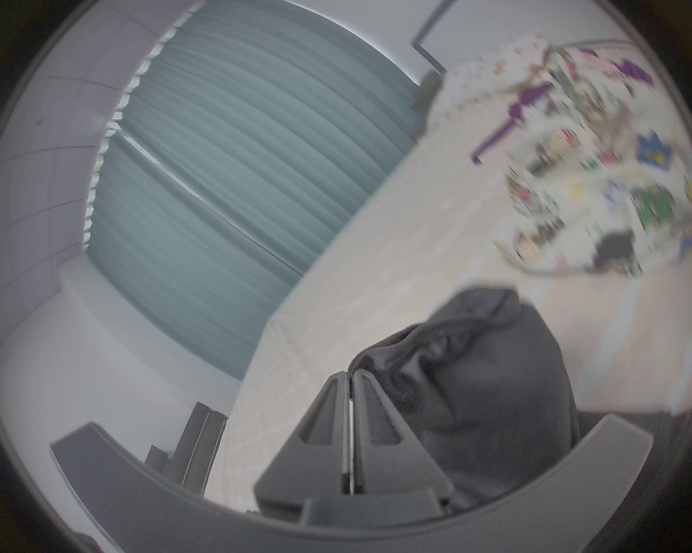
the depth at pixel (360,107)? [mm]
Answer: Around 1015 millimeters.
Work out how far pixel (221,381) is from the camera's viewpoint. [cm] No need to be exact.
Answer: Around 175 centimeters.
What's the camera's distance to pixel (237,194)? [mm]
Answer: Around 1161 millimeters.
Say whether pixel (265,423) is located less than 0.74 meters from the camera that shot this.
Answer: Yes.
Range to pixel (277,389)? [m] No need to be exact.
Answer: Around 0.41 meters.
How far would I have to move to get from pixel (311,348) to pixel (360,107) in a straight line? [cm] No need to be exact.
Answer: Around 148 centimeters.
